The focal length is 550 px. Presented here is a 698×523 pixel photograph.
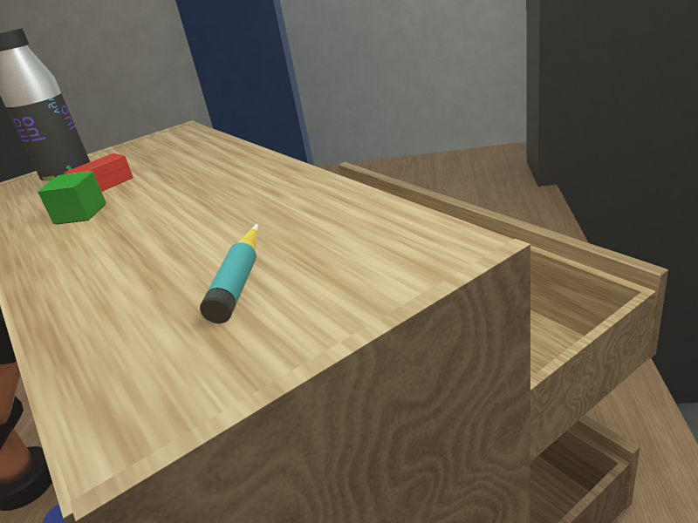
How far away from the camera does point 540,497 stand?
0.642m

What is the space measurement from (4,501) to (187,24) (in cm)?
217.0

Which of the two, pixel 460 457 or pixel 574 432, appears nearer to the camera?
pixel 460 457

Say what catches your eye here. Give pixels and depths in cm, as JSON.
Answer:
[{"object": "block", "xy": [72, 198], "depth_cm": 43.8}, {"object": "bottle", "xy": [37, 109], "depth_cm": 48.1}, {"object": "marker", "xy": [230, 280], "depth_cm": 29.8}]

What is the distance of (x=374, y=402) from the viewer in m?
0.273

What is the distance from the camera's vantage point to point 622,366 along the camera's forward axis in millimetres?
483

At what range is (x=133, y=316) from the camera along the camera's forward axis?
311 mm

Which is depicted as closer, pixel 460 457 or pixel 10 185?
pixel 460 457

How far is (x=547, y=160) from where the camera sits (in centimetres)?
133.6

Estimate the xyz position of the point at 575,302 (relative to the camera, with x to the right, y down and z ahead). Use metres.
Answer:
(0.220, 0.040, 0.540)

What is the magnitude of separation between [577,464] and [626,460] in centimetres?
6.8

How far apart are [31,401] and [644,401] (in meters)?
0.748

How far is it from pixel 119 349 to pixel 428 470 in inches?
7.27

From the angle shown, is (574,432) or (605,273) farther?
(574,432)

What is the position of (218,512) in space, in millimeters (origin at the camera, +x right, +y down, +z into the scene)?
(-56, 107, 236)

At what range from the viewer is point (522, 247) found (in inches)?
12.05

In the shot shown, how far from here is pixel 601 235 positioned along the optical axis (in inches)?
56.01

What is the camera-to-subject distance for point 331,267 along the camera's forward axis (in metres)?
0.322
